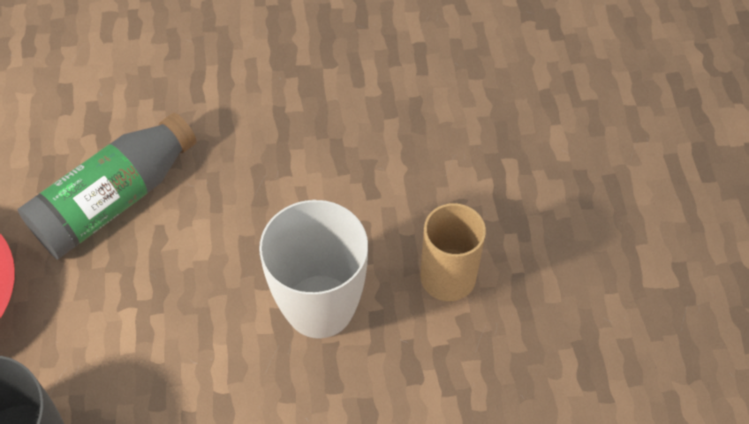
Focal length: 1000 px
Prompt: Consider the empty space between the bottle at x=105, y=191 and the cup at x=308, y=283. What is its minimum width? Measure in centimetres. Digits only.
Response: 12.7

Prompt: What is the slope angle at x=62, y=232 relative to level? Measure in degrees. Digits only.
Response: 58

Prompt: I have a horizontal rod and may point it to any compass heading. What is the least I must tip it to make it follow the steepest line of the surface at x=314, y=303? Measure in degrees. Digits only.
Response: 88

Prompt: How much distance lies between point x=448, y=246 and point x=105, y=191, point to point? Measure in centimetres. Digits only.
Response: 25.6

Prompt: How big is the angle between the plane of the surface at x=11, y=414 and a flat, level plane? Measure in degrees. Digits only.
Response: 0

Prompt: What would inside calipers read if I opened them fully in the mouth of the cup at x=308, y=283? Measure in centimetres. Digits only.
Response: 6.8

